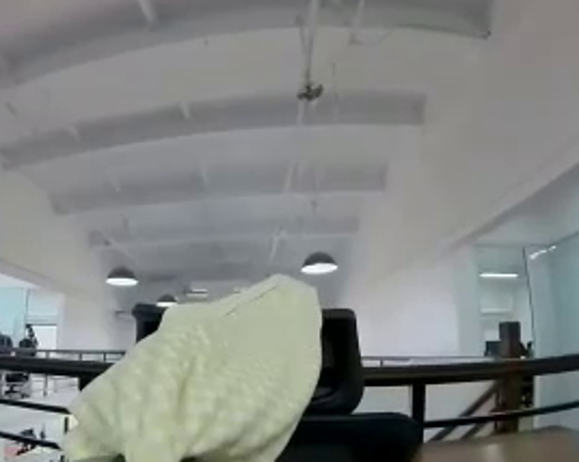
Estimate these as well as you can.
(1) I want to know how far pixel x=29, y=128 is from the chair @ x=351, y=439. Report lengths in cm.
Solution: about 447 centimeters
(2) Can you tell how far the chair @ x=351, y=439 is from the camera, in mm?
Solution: about 401 millimeters
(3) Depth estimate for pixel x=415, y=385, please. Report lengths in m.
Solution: about 1.29 meters
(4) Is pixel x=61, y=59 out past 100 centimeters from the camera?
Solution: yes
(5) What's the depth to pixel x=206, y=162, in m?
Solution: about 4.52 meters
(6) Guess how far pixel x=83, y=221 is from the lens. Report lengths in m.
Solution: about 4.99 meters
